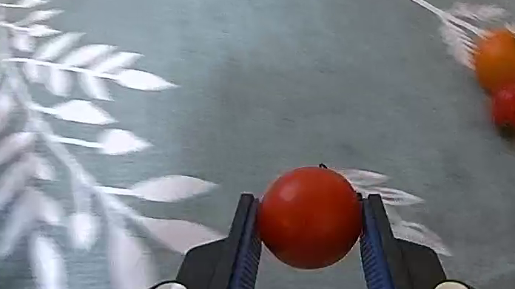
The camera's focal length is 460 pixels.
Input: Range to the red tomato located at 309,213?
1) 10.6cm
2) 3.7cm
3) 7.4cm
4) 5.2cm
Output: 1
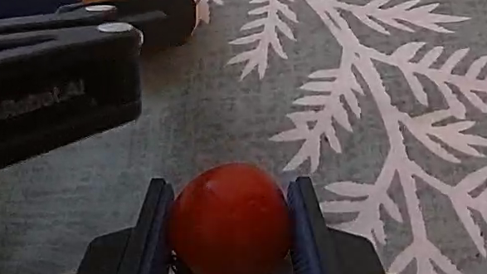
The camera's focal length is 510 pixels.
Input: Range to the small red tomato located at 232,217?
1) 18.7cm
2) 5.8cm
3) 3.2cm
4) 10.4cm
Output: 4
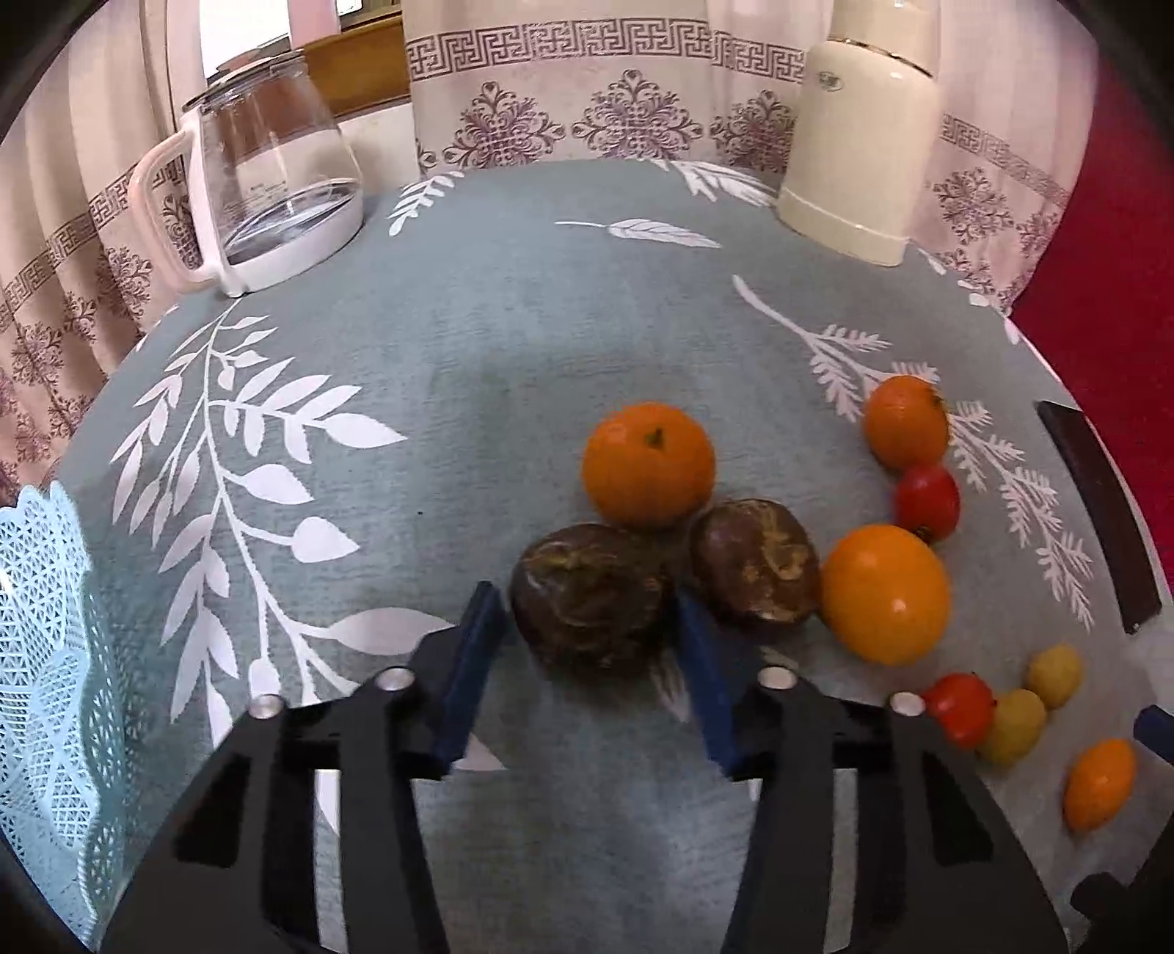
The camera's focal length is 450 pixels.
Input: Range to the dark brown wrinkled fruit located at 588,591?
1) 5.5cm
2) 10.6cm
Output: 2
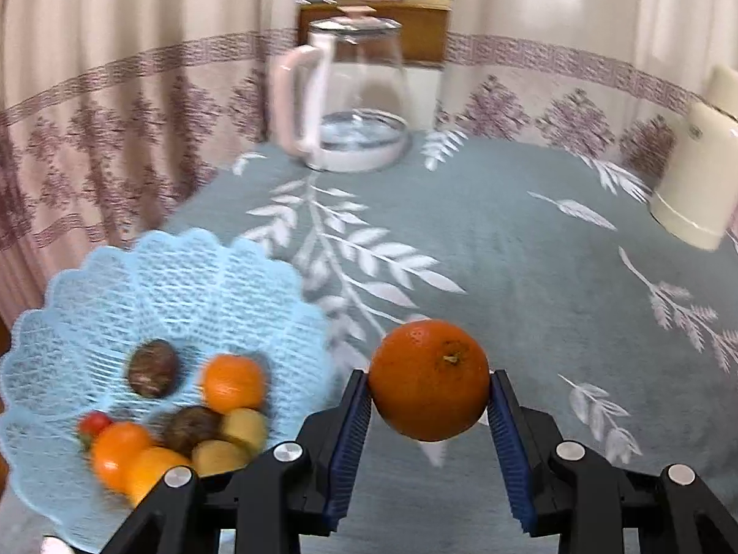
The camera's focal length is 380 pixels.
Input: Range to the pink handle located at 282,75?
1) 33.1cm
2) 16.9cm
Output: 1
